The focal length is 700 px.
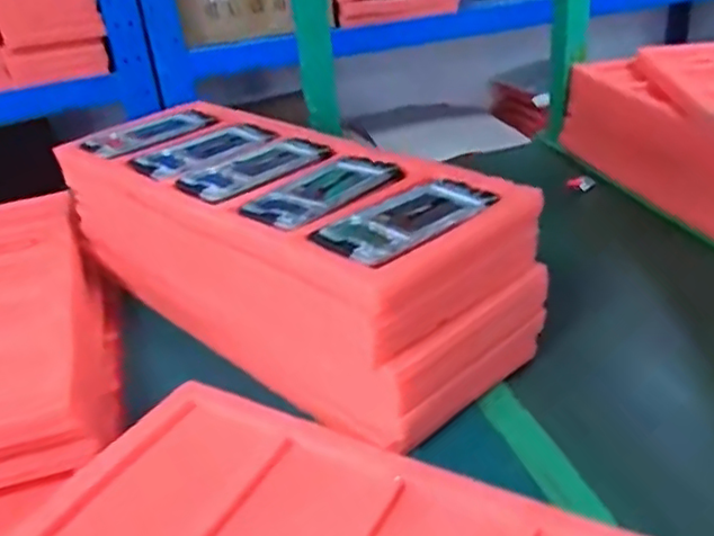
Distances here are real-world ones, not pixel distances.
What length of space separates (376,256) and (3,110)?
142.7cm

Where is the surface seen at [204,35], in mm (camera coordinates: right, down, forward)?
(-359, -547, 1638)

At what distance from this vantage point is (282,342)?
0.67m

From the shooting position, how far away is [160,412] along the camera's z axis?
0.60 m

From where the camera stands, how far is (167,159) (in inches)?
30.73

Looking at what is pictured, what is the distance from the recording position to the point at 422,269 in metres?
0.52

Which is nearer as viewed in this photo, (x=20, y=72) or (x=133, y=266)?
(x=133, y=266)

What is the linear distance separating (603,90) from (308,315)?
63.4 centimetres

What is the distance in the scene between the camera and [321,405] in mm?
642

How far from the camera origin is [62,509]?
52.7cm

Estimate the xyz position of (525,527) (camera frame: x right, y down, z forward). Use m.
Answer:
(0.117, 0.180, 0.481)

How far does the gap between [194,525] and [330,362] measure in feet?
0.59

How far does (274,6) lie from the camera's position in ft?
5.40

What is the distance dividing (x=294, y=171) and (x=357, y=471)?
0.31 meters

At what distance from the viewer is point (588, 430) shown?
3.236ft

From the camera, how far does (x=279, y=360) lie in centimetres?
67.7

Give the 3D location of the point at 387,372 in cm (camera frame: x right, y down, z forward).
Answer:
(2.4, 8.0, 53.1)

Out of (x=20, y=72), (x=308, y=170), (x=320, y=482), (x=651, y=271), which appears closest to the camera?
(x=320, y=482)

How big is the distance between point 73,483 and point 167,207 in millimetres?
274

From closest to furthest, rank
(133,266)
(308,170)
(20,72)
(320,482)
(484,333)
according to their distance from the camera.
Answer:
1. (320,482)
2. (484,333)
3. (308,170)
4. (133,266)
5. (20,72)

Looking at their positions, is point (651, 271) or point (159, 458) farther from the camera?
point (651, 271)

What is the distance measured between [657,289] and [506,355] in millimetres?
392

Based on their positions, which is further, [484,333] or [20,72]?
[20,72]
